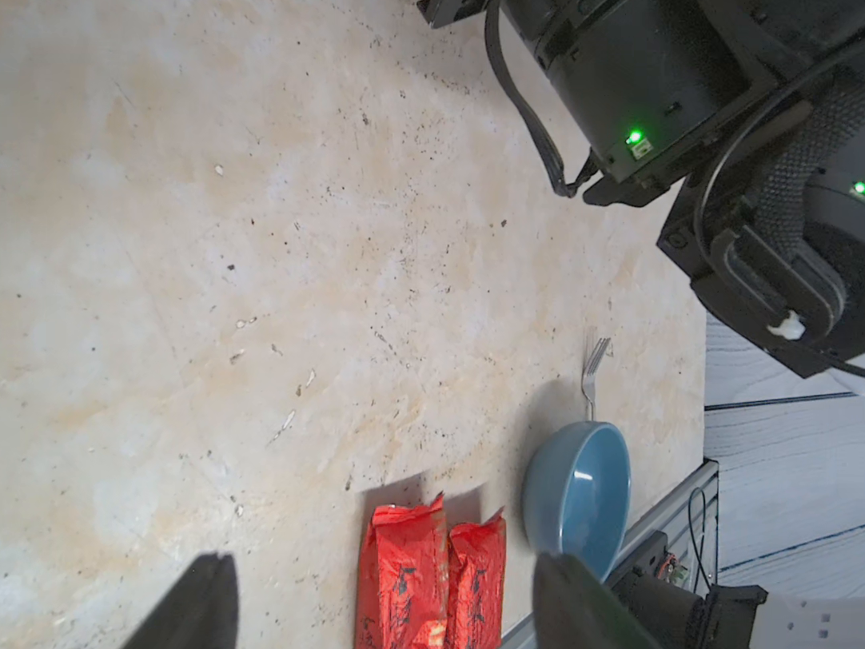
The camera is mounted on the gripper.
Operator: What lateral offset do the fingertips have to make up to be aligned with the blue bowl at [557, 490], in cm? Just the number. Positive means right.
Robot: +12.9
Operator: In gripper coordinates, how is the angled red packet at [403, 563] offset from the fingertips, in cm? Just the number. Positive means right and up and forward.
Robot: +1.7, -17.5, +12.7
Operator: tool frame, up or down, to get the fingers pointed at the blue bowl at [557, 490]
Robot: down
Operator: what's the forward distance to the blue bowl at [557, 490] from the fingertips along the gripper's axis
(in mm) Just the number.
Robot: 203
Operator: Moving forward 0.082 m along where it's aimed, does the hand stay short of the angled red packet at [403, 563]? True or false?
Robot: true
